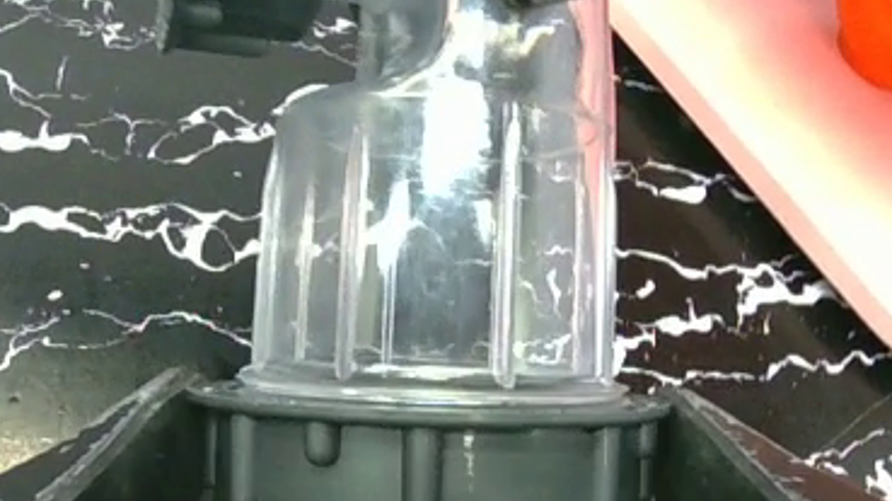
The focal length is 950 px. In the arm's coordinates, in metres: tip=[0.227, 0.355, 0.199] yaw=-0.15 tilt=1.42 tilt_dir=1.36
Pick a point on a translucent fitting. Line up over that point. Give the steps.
Translucent fitting: pixel (438, 187)
Going straight down, the gripper lands at: (423, 404)
Offset right in the picture ≈ -0.011 m
Offset up in the picture ≈ 0.012 m
Picture right, in the arm's axes = (cos(yaw), sin(yaw)) = (cos(-0.15), sin(-0.15)) = (0.989, -0.149)
Picture up, in the arm's axes = (-sin(yaw), cos(yaw)) = (0.149, 0.989)
Move = offset right · picture right + offset up · picture up = -0.011 · (0.989, -0.149) + 0.012 · (0.149, 0.989) = (-0.009, 0.014) m
Goal = tip + move = (0.227, 0.355) + (-0.009, 0.014) = (0.218, 0.369) m
Distance to move = √((-0.009)² + 0.014²) = 0.017 m
Lined up before the move (within 0.02 m)? 0.017 < 0.02, so yes
